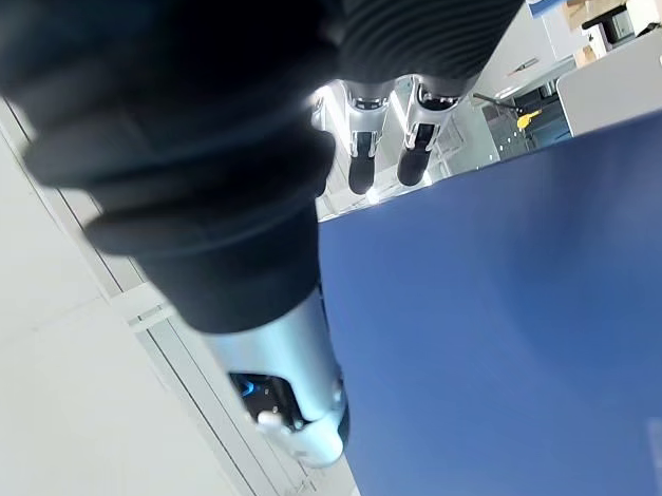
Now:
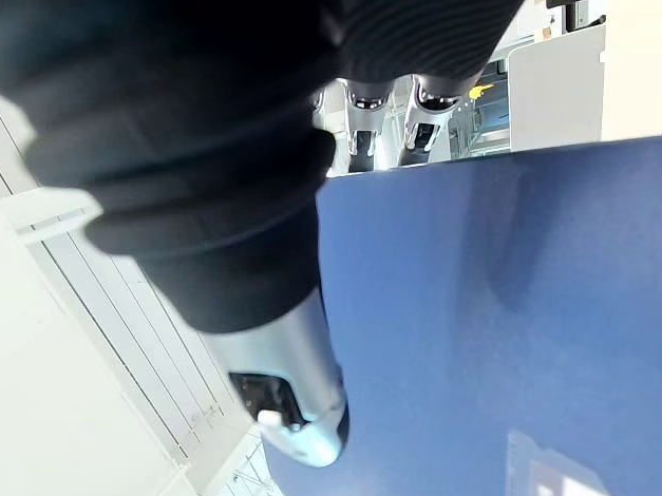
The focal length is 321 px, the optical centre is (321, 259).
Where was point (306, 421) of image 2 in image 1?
on the gripper
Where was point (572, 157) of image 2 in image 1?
on the gripper
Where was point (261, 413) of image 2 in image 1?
on the gripper
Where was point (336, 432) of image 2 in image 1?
on the gripper
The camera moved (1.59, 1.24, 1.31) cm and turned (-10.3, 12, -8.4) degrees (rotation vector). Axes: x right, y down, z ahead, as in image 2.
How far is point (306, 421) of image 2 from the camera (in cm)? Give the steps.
In image 1: it moves with the camera, so can't triangulate
Estimated depth ≈ 8.3 cm
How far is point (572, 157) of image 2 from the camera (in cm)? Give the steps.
In image 1: it moves with the camera, so can't triangulate
Estimated depth ≈ 7.1 cm
